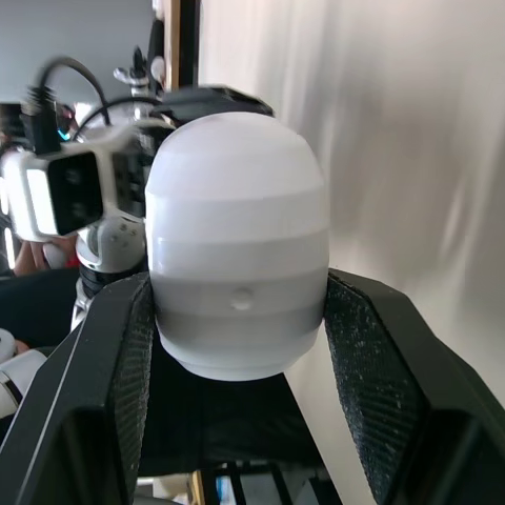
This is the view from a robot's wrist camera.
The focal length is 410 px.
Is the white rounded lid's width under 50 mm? yes
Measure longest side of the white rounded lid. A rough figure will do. Roughly 64 mm at its longest.
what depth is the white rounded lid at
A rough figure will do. Depth: 83 mm.
